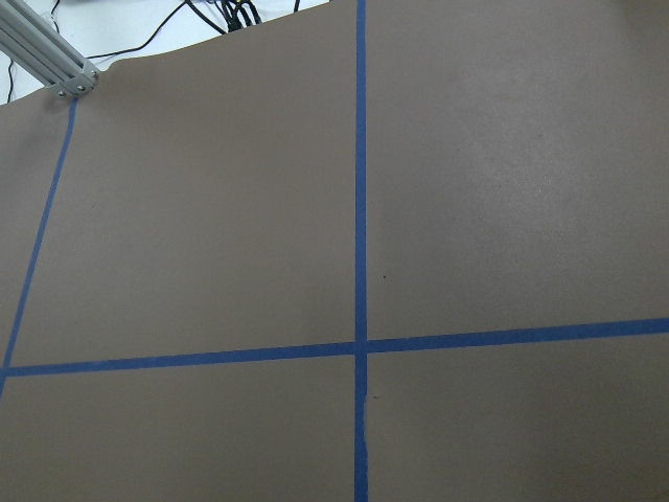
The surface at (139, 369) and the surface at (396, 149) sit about 31.4 centimetres from each other.
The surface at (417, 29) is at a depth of 49.0 centimetres.
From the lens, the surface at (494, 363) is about 34.4 centimetres away.
